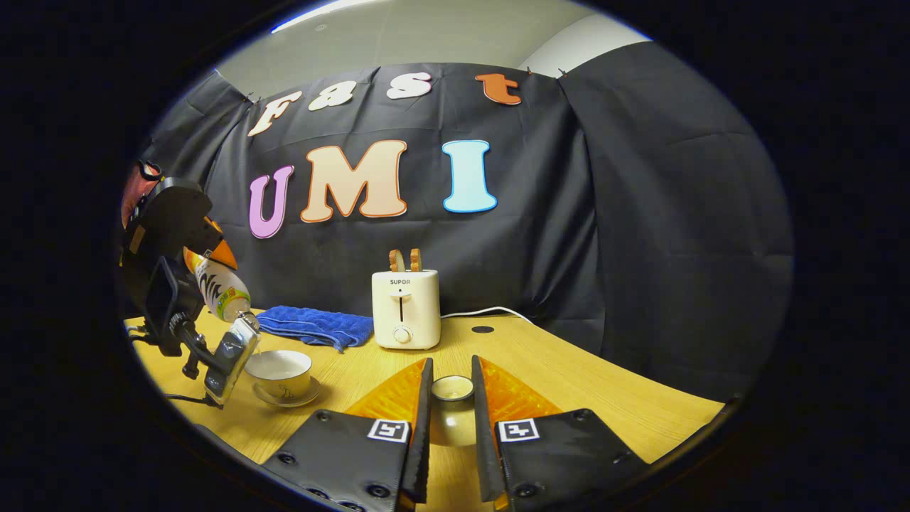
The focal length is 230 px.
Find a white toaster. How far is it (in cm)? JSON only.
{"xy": [406, 290], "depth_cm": 42.2}
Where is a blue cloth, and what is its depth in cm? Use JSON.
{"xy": [320, 328], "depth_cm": 44.6}
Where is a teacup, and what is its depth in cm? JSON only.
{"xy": [276, 368], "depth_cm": 19.3}
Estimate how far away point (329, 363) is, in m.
0.324
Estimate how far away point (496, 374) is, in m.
0.117
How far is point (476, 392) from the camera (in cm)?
9.8
